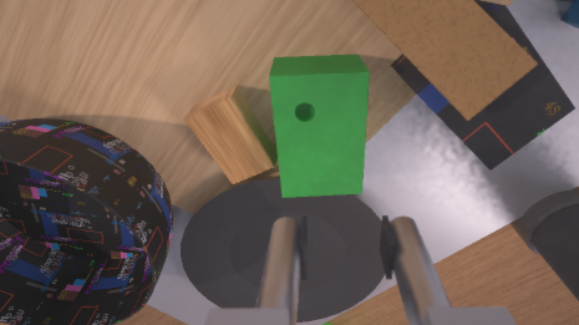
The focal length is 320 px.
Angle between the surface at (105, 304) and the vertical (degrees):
3
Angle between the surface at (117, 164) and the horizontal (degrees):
83
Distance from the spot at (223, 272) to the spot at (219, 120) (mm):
221
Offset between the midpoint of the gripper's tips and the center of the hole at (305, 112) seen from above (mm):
20
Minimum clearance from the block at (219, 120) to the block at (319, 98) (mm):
6
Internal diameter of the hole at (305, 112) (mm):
15
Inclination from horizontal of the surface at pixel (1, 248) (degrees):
77
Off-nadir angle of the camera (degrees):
32
